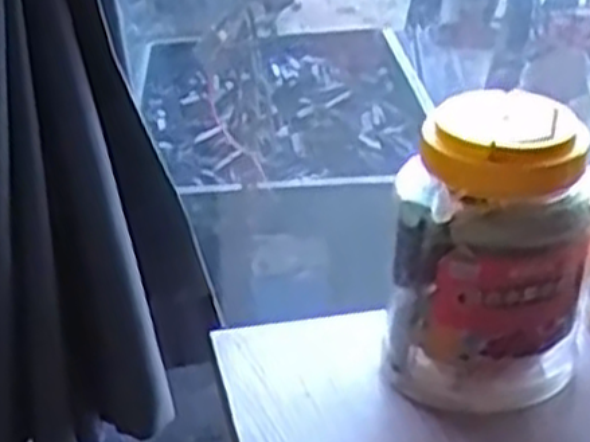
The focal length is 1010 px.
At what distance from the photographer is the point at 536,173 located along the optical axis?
1.801ft

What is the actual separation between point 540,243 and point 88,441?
0.344m

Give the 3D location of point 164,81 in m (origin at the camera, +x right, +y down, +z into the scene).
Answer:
(-0.190, -0.203, 1.470)

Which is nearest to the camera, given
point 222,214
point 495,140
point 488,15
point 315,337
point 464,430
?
point 495,140

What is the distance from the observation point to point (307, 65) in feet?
5.282

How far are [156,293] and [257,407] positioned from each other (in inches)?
6.11

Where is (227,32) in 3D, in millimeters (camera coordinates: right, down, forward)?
(-69, -191, 1036)

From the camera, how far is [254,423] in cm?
59.6

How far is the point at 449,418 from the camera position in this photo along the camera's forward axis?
60.8 centimetres

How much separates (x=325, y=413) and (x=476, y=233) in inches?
5.73

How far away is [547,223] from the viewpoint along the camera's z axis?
55.3cm

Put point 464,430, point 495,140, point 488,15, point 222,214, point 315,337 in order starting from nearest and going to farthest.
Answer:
1. point 495,140
2. point 464,430
3. point 315,337
4. point 222,214
5. point 488,15

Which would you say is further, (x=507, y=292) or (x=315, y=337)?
(x=315, y=337)

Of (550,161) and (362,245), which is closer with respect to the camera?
(550,161)

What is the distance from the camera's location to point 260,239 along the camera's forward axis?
1208mm

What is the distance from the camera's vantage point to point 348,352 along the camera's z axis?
2.144ft

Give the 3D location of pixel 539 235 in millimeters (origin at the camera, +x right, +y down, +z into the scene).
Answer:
(127, 8, 555)

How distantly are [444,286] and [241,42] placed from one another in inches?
21.26

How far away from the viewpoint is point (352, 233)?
1231 mm

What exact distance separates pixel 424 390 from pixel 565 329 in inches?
3.44

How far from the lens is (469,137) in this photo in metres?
0.550

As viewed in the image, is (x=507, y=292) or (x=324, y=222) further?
(x=324, y=222)

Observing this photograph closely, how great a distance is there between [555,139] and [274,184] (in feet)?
2.114
